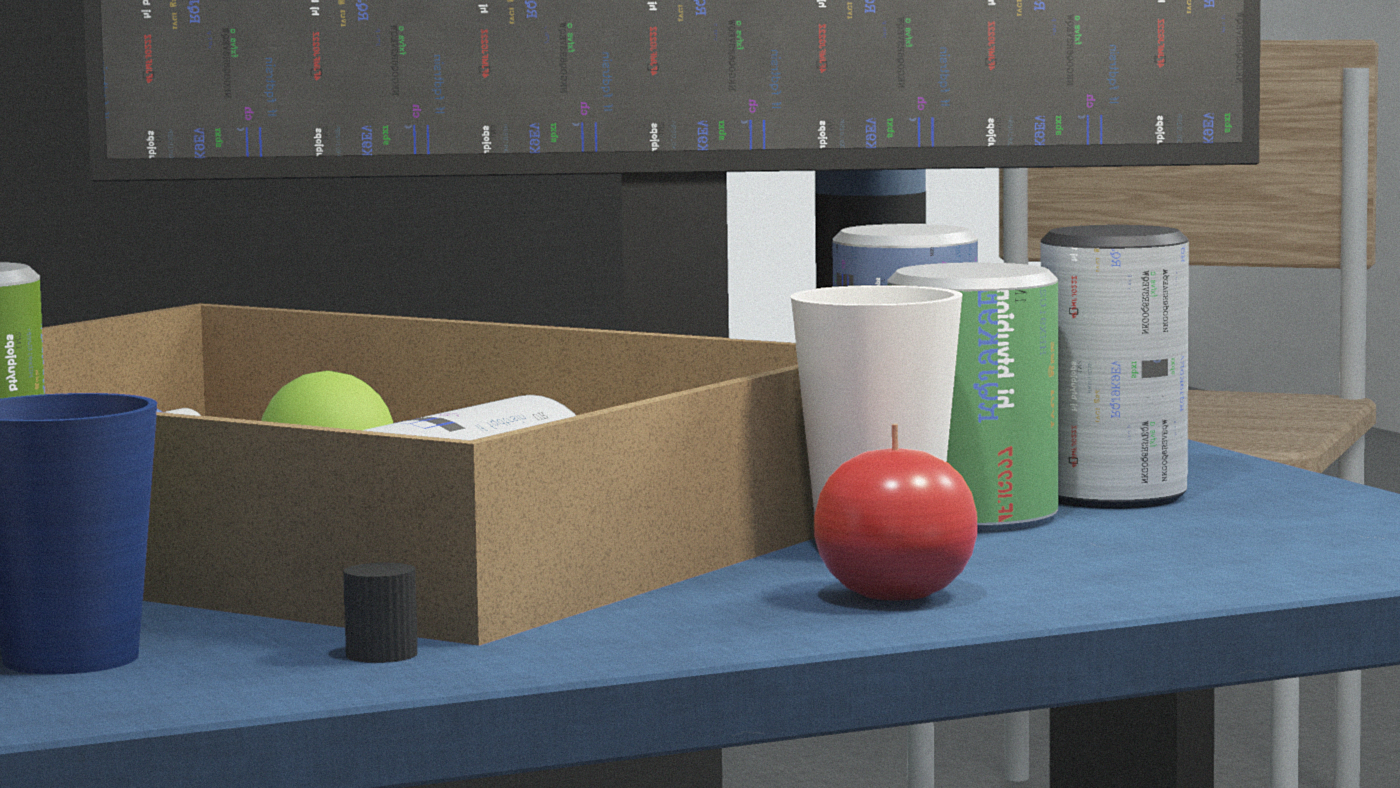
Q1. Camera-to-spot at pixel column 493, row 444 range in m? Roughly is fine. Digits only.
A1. 1.2

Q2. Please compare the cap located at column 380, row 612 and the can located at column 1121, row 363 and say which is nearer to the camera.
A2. cap

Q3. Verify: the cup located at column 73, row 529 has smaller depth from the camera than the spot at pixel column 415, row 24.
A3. yes

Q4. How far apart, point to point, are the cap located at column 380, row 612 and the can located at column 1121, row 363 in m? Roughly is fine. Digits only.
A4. 0.4

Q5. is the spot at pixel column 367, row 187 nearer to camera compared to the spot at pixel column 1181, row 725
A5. yes

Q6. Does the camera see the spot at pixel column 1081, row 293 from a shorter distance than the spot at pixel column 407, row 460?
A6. no

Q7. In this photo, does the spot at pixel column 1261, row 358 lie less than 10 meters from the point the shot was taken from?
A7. yes

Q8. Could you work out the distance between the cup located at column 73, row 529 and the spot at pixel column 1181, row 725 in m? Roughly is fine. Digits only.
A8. 1.8

